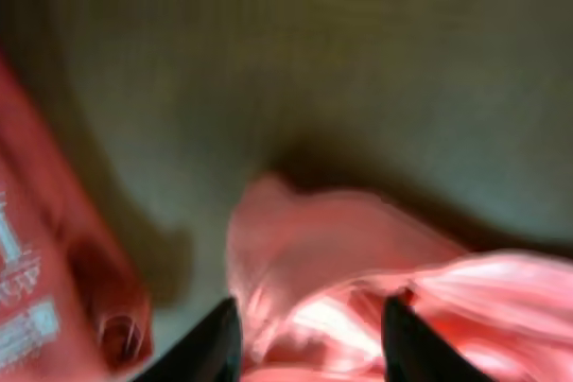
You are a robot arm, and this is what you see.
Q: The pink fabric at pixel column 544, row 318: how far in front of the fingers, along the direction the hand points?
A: The pink fabric at pixel column 544, row 318 is 7.0 centimetres ahead.
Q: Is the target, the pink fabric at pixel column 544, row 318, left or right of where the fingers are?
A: Should be right.
